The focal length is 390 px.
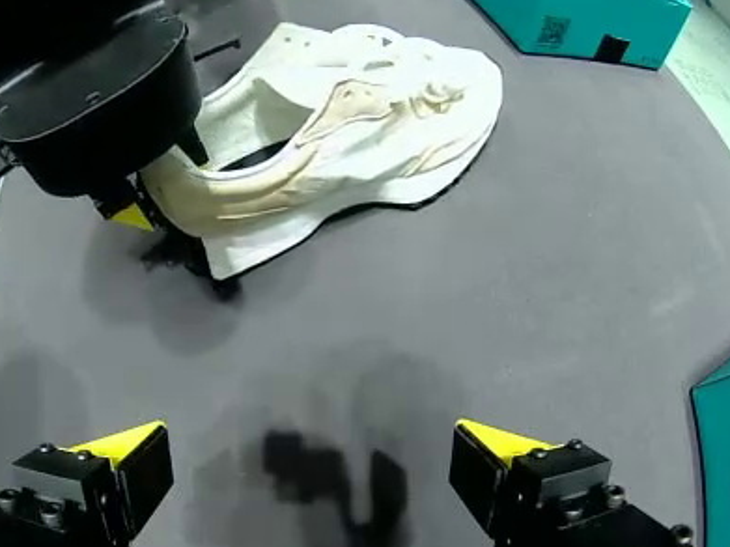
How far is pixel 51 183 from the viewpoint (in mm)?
109

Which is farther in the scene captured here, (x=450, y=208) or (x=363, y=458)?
(x=450, y=208)

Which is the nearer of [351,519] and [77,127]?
[77,127]

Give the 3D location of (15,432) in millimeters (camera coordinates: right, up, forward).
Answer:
(-266, -124, 198)

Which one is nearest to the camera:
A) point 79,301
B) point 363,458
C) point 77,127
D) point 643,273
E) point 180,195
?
point 77,127

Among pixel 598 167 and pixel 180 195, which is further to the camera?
pixel 598 167

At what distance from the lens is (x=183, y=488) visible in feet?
0.668

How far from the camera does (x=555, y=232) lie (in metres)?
0.296

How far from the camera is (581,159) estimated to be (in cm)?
33.4

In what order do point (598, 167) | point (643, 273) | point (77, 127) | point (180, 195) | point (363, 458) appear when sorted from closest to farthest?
point (77, 127)
point (180, 195)
point (363, 458)
point (643, 273)
point (598, 167)

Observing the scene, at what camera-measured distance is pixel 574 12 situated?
34.1cm

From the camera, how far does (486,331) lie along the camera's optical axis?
0.260m

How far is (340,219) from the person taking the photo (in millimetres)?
289

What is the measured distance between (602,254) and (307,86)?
0.866 feet

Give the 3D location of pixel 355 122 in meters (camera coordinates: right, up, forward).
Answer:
(-0.004, 0.085, 0.212)

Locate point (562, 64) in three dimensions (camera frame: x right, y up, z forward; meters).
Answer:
(0.256, 0.259, 0.403)

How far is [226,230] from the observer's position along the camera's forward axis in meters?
0.237

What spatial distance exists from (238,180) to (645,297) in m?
0.328

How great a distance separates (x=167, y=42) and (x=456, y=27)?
0.423 meters

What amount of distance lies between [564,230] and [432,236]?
0.386 feet

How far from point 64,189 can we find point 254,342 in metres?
0.160

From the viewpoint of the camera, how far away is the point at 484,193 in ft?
1.006

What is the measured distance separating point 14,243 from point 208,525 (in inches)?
12.22
